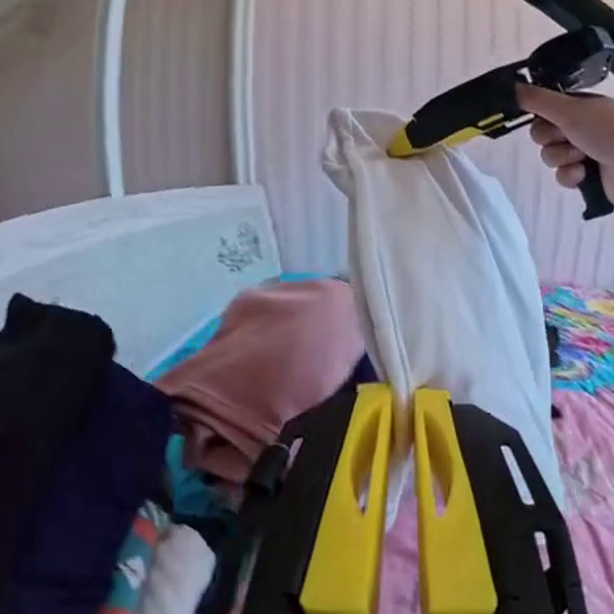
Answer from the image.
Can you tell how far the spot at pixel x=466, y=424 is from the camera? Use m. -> Approx. 0.090 m.
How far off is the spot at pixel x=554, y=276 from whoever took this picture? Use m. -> Approx. 1.732 m.
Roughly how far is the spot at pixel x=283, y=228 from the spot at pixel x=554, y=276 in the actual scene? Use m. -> Approx. 1.512 m.
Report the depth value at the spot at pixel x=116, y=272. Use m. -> Approx. 0.976 m.
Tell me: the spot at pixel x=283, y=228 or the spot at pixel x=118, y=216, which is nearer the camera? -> The spot at pixel x=118, y=216.
